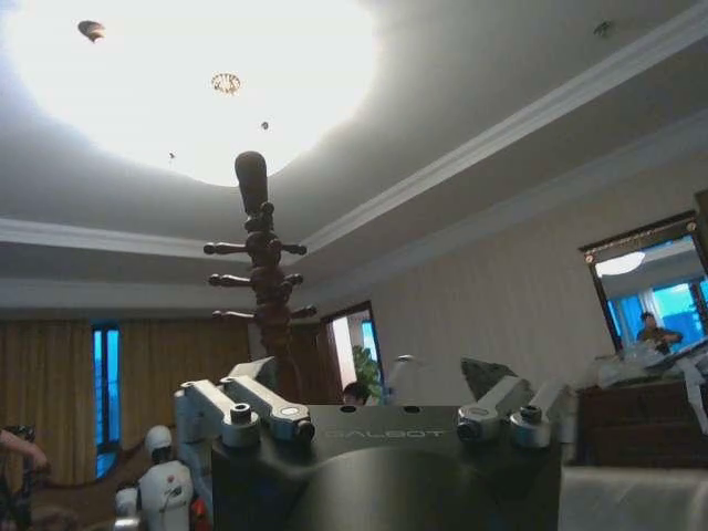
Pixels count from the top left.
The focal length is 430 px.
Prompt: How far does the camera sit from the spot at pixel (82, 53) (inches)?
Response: 68.4

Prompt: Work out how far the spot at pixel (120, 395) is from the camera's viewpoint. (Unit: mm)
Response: 4543

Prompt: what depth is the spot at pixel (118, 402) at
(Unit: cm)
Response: 450.0

